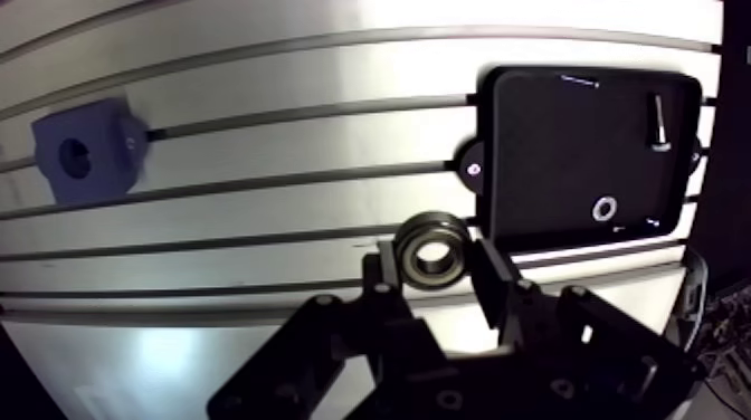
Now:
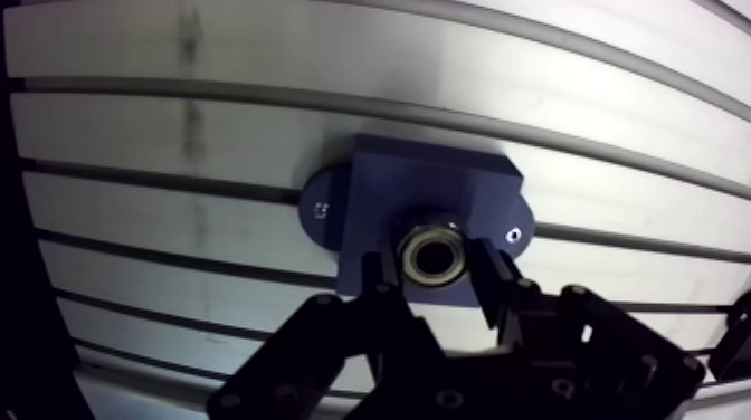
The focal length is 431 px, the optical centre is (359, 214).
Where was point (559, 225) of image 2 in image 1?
[176, 128]
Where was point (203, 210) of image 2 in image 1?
[13, 180]
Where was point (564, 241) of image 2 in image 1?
[179, 138]
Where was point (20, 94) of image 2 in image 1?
out of view
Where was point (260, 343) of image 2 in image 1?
[66, 260]
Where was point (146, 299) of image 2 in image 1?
[13, 246]
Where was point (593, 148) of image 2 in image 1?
[168, 67]
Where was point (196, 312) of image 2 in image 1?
[33, 247]
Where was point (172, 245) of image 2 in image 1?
[10, 205]
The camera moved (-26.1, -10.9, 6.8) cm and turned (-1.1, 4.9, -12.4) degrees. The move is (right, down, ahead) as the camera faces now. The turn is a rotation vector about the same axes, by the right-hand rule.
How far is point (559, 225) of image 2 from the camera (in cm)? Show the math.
Match in image 1: (176, 128)
Lens distortion: too large to triangulate
Estimated depth ≈ 22.3 cm
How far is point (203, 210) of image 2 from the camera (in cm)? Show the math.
Match in image 1: (13, 180)
Lens distortion: too large to triangulate
Estimated depth ≈ 21.5 cm
